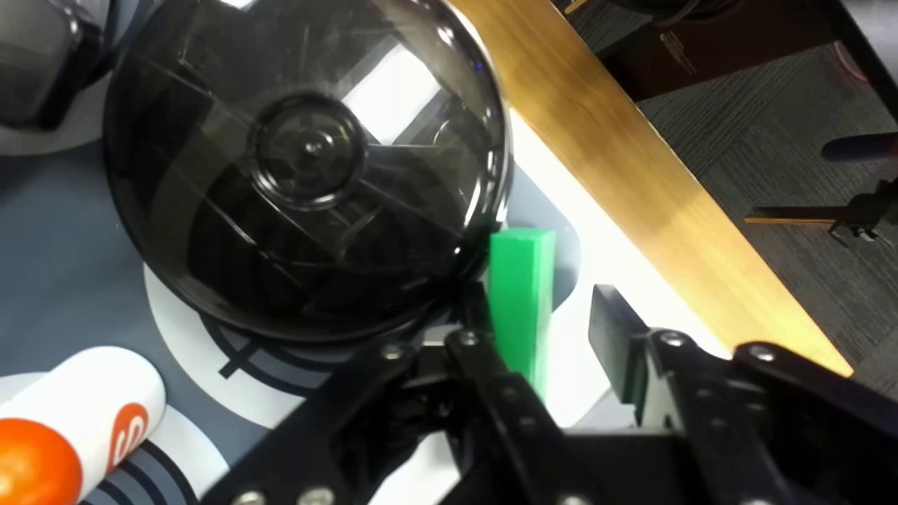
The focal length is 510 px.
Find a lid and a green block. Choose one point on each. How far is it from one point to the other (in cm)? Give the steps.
Lid: at (306, 128), depth: about 14.7 cm
Green block: at (522, 246), depth: about 14.6 cm
Difference across the image: about 7.0 cm
Depth difference = 14.7 - 14.6 = 0.1 cm
Distance = sqrt(difference across the image^2 + depth difference^2) = sqrt(7.0^2 + 0.1^2) = 7.0 cm
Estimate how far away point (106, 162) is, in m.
0.147
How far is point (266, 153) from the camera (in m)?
0.147
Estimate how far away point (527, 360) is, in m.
0.148
